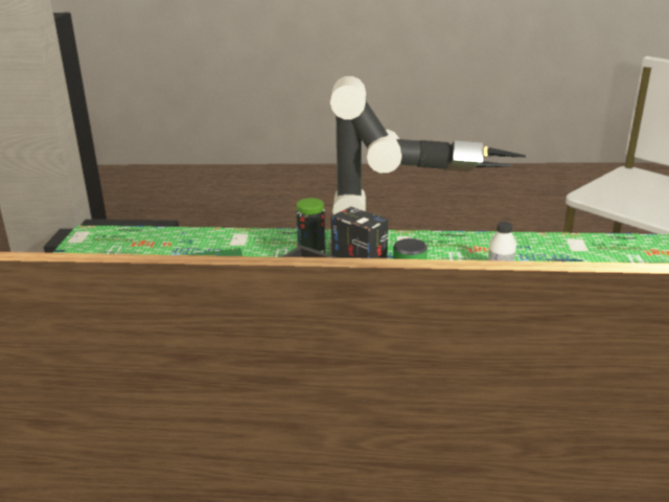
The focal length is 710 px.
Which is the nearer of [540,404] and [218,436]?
[540,404]

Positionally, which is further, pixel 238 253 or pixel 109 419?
pixel 238 253

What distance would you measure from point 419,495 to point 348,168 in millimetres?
748

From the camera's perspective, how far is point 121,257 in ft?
2.647

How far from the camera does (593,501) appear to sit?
3.015 feet

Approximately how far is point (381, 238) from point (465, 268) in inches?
24.42

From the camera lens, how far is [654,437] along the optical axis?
0.865m

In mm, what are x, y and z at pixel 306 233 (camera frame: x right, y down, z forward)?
(-60, -37, 1538)

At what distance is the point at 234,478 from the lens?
0.940 meters

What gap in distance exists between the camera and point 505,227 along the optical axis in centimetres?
141.6

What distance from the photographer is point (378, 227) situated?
1.375 m

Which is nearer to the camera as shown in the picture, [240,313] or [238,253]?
[240,313]

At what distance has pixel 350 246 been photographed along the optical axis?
1.400m

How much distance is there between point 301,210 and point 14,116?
148.3 cm

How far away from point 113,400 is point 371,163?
75.3 cm

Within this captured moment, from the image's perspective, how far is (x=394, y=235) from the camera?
5.534ft

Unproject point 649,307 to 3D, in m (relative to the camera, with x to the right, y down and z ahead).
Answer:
(0.344, 0.062, 0.783)

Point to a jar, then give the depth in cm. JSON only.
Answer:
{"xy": [310, 224], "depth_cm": 152.6}
